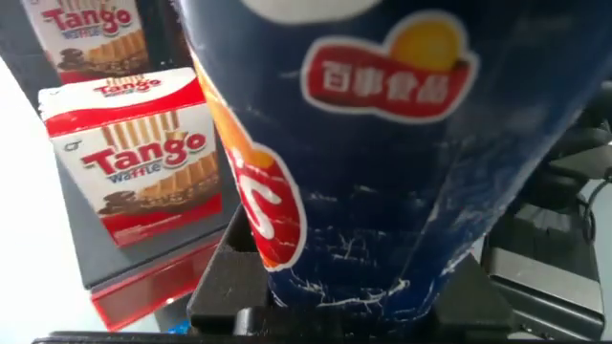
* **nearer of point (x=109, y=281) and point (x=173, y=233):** Point (x=109, y=281).
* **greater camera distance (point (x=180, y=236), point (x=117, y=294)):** Point (x=180, y=236).
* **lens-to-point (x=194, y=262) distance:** 28.5 cm.
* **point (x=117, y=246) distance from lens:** 26.6 cm.
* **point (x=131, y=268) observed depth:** 25.9 cm.
